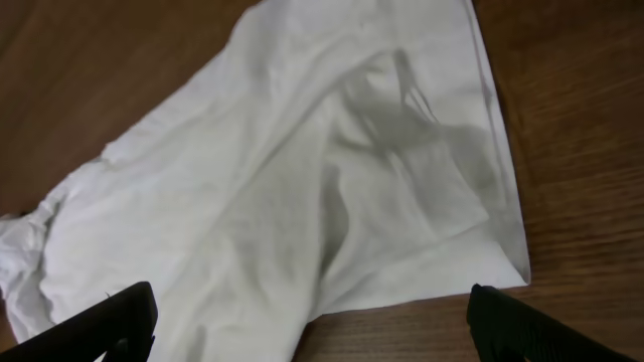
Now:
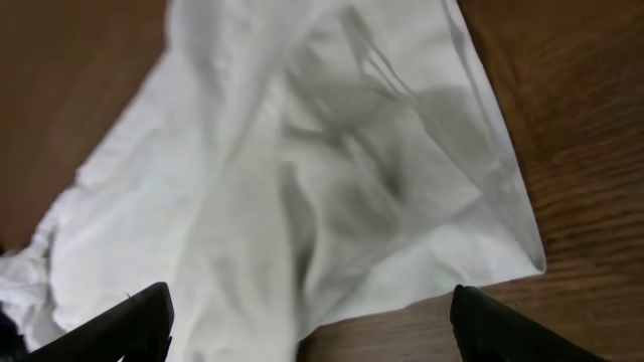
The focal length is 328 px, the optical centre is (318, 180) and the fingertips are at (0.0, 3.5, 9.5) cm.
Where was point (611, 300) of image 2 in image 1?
[573, 305]
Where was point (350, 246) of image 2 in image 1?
[376, 244]
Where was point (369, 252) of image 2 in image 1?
[391, 251]
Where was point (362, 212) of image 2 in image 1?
[393, 217]
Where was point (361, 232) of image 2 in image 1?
[389, 234]
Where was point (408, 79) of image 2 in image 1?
[439, 116]
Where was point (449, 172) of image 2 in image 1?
[466, 195]
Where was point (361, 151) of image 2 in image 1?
[402, 167]
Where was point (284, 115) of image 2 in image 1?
[334, 126]
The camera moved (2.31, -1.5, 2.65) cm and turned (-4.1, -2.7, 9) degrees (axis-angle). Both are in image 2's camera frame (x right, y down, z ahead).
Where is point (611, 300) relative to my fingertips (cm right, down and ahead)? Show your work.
Match in image 1: (573, 305)
Lens distortion: small
Corrected for the turn = (573, 305) rotated by (4.1, 2.7, -9) degrees = (608, 240)
Parallax in y = 240 - 300 = -60 px
Pixels from centre = 240 - 180 = 60 px
Depth = (focal length * move down - pixels from centre * move ahead) / parallax = (328 * (-1.5) - 60 * 2.65) / (-60) = (-492 - 159) / (-60) = -651 / (-60) = 10.8 cm
Right of the camera ~ 9.8 cm
Down from the camera ~ 4.0 cm
From the fingertips = (right, down, depth) - fingertips = (9.8, 4.0, 10.8) - (0.0, 3.5, 9.5) = (9.8, 0.5, 1.3) cm
Between the fingers? no
